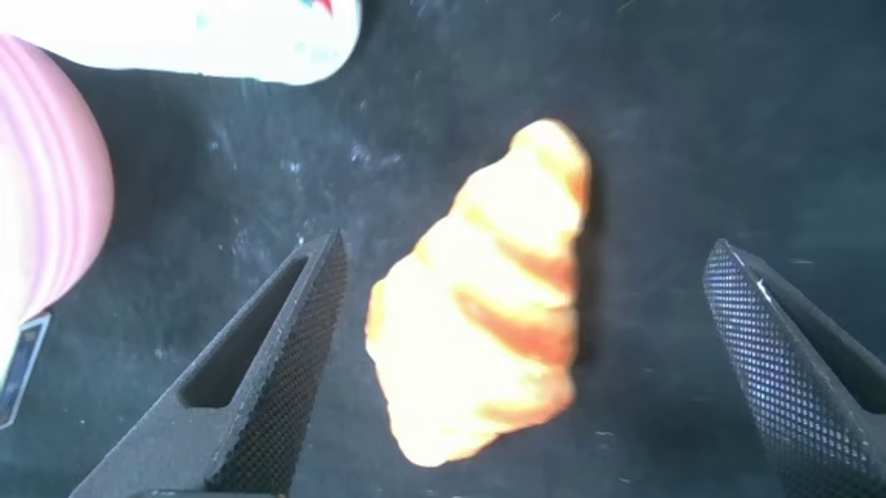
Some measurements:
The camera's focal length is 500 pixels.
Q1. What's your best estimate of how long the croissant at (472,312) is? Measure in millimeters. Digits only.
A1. 111

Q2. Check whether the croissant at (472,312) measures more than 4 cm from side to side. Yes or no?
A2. yes

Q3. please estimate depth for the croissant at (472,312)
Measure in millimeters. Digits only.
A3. 169

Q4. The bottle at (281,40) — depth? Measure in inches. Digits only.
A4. 5.9

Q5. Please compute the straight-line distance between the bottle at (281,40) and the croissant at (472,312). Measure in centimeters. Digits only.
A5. 10.3

